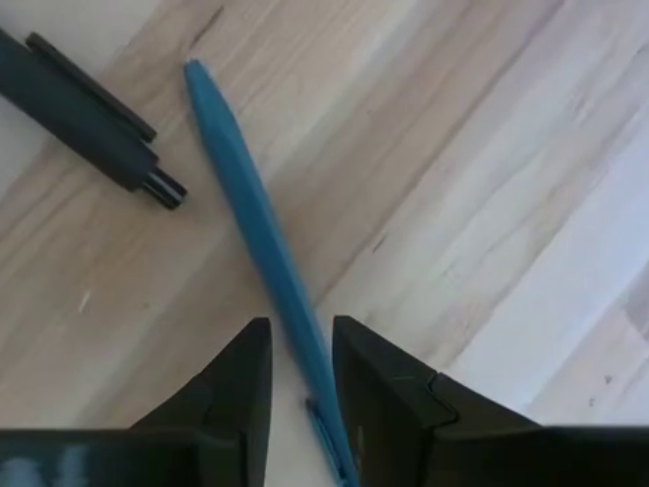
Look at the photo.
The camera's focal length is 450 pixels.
Between the black pen at <34, 86> and the blue pen at <256, 245>, the end-of-arm tool is nearest to the blue pen.
